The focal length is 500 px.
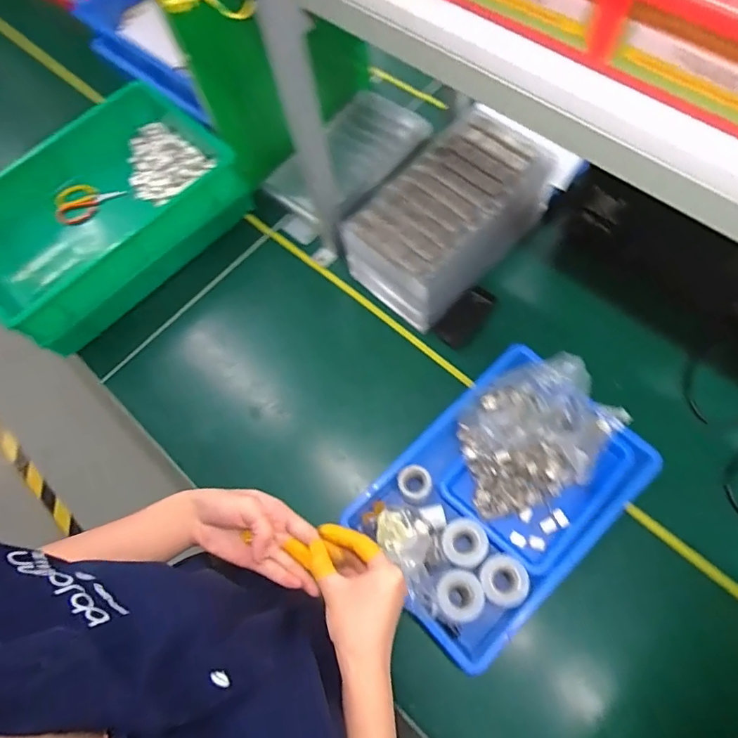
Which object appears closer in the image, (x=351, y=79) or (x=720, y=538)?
(x=720, y=538)

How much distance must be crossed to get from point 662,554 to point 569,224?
1.692ft

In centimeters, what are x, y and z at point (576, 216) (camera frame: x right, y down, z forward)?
(34.1, -25.1, 82.7)

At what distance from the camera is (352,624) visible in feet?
1.339

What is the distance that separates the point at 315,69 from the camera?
1041 millimetres

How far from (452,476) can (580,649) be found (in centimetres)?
28.9

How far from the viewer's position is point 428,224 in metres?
0.739

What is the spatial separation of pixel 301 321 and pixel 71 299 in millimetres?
356

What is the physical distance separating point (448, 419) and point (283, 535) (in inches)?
11.84

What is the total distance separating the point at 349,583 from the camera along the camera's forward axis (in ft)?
1.403

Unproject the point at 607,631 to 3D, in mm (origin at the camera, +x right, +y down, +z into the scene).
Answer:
(325, 358, 687)

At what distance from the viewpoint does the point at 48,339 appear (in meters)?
0.800

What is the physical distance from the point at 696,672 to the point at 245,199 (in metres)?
0.980

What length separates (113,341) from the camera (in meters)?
0.902

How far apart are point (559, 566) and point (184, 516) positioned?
45.5 centimetres

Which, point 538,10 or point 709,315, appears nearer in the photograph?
point 538,10

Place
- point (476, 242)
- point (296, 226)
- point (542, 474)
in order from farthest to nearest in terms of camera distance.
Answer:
point (296, 226) → point (476, 242) → point (542, 474)

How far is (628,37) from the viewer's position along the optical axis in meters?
0.339

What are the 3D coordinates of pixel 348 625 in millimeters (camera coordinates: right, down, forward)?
(-16, 208, 408)

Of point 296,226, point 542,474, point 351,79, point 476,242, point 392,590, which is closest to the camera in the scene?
point 392,590

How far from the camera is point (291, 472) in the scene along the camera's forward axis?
0.816 m

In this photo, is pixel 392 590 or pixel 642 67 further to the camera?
pixel 392 590

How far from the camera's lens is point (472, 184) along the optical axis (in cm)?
78.3
